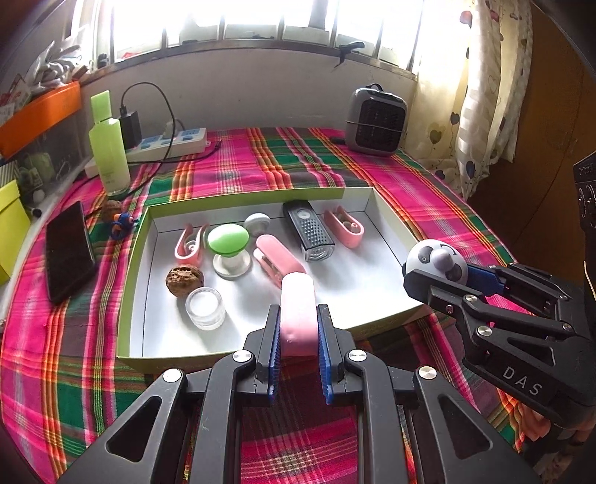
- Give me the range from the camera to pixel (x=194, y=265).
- That's 17.8 centimeters.
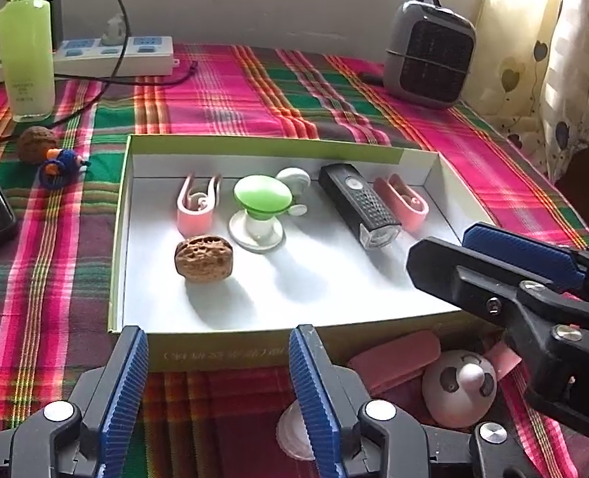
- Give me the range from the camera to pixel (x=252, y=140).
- That's 25.5 centimeters.
